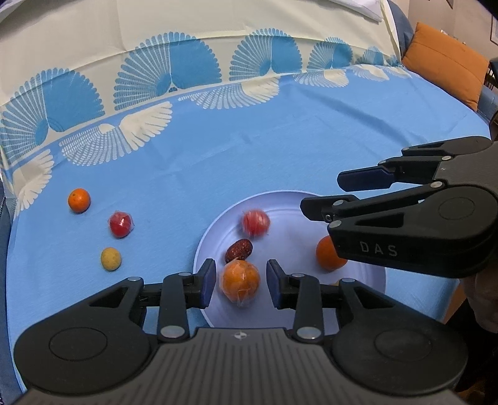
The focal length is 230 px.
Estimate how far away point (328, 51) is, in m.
0.661
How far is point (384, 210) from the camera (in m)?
0.108
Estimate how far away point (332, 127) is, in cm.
42.6
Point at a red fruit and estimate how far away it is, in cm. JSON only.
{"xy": [121, 225], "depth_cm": 26.5}
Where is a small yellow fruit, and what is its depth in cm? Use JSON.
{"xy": [109, 256], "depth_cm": 23.4}
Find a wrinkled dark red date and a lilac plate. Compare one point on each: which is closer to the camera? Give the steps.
Wrinkled dark red date: pixel (241, 249), depth ≈ 23.6 cm
Lilac plate: pixel (293, 236), depth ≈ 26.4 cm
Comparison: 23.6 < 26.4
Closer: wrinkled dark red date
